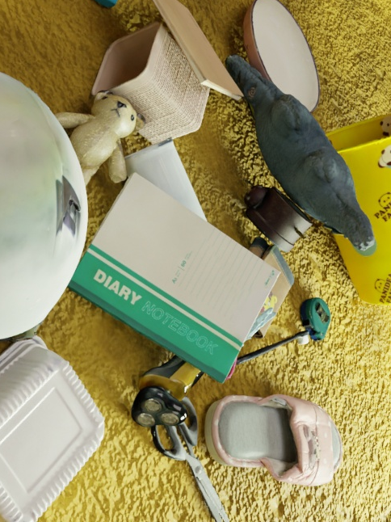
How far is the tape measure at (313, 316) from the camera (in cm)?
108.7
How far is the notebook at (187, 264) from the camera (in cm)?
82.2
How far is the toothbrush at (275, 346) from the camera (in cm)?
100.1
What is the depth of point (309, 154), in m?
0.959
